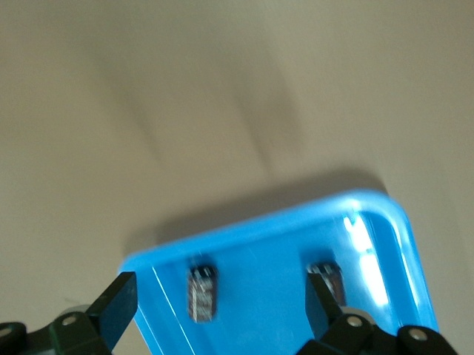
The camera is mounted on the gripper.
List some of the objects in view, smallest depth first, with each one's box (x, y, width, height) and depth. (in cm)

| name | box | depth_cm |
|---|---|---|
| black cylindrical object | [187, 266, 31, 56] | 26.1 |
| blue plastic tray | [121, 190, 317, 165] | 27.1 |

